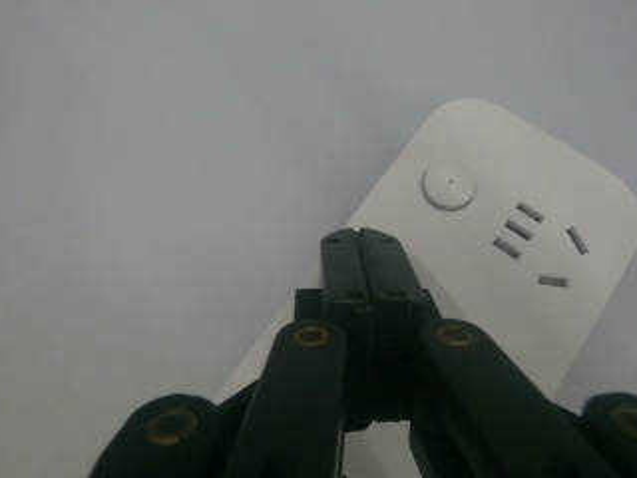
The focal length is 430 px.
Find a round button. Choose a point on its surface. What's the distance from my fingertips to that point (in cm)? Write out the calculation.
Where the fingertips would meet: at (344, 264), depth ≈ 11.2 cm
Round button: at (448, 186), depth ≈ 12.0 cm
Forward = object depth - fingertip depth = 12.0 - 11.2 = 0.8 cm
Right of the fingertips ≈ 3.0 cm
Down from the fingertips ≈ -2.1 cm
Distance = √(forward² + right² + down²) = √(0.8² + 3.0² + (-2.1)²) = 3.7 cm
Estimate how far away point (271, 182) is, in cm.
15.7
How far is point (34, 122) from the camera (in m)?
0.165
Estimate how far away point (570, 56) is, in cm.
17.0
